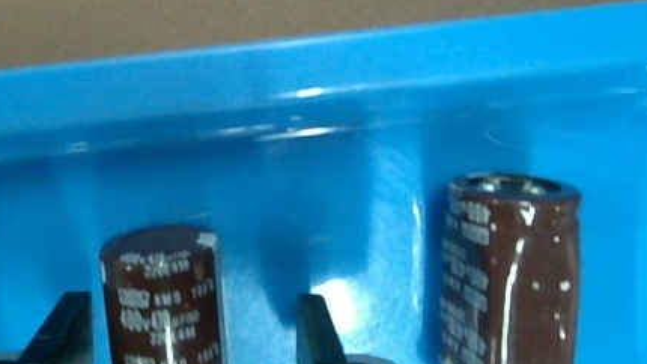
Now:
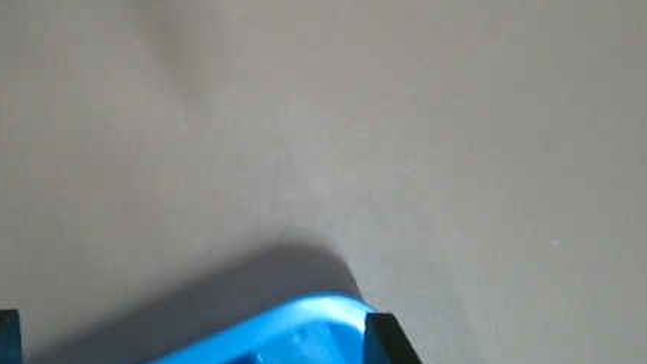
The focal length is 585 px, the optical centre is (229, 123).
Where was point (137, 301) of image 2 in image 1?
out of view
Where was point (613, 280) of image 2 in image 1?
out of view
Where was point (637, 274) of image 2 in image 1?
out of view
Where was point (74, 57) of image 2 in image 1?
out of view
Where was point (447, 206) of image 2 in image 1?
out of view
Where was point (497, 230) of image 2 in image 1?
out of view
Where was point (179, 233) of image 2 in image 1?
out of view
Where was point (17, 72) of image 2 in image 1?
out of view
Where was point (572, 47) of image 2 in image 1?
out of view
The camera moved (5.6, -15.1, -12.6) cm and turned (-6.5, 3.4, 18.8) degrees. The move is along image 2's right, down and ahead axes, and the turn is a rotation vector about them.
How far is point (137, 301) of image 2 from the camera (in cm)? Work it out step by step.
Match in image 1: out of view, so can't triangulate
Depth by eye ≈ 27.4 cm
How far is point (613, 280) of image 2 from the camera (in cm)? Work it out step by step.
Match in image 1: out of view, so can't triangulate
Depth by eye ≈ 30.7 cm
